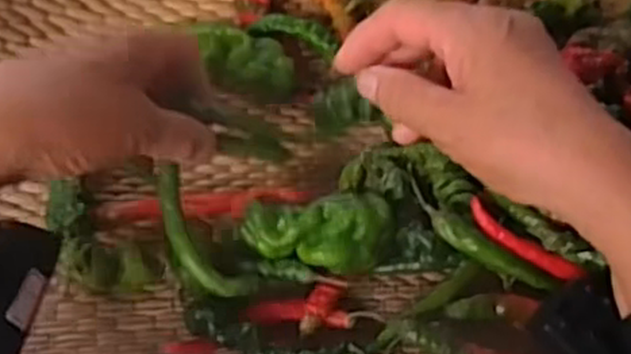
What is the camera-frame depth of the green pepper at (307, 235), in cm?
41.1
